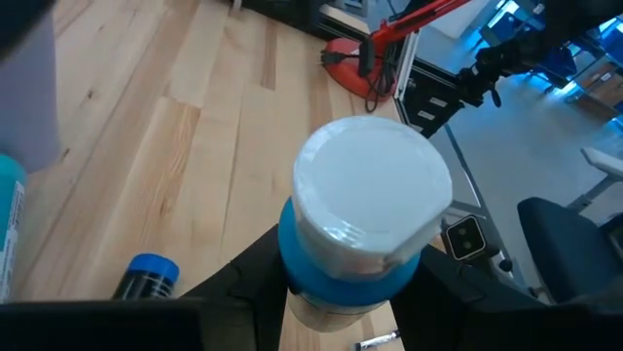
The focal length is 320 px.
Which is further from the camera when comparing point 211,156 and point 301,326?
point 211,156

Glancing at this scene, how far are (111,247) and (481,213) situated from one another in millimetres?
2261

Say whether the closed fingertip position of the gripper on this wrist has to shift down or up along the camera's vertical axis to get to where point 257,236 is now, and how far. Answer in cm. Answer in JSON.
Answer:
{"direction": "down", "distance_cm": 3.4}

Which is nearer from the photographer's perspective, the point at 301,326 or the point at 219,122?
the point at 301,326

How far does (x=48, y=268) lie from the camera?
0.209m

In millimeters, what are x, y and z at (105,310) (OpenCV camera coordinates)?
(-23, 14, 34)

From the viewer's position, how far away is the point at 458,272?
0.232 feet

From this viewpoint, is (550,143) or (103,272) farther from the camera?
(550,143)

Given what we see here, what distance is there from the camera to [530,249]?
1.210 metres

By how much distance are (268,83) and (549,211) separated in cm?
135.9

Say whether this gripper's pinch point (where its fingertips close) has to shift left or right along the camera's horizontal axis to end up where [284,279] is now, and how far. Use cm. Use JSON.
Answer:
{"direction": "left", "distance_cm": 1.8}

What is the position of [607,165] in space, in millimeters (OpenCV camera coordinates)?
(1161, -53, 1231)

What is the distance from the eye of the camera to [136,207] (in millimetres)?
260

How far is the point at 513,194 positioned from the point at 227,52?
2.576 meters

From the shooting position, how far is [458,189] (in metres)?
2.140

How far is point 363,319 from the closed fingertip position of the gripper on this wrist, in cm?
21.3

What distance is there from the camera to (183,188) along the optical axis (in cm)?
28.9

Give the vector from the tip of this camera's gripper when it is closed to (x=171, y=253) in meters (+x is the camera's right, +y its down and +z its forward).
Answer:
(-0.123, 0.040, 0.141)

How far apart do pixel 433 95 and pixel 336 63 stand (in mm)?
306

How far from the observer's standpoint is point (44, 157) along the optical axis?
9.41 inches

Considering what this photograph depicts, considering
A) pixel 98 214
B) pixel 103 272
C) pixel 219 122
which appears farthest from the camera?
pixel 219 122

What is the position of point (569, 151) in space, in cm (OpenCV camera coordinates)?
(292.9, -31.0, 356.3)

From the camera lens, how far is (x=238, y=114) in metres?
0.381

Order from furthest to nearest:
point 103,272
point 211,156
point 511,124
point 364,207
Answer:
point 511,124 > point 211,156 > point 103,272 > point 364,207

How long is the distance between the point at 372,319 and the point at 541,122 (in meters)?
4.482

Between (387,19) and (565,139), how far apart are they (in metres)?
4.284

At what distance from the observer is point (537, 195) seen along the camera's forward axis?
8.450ft
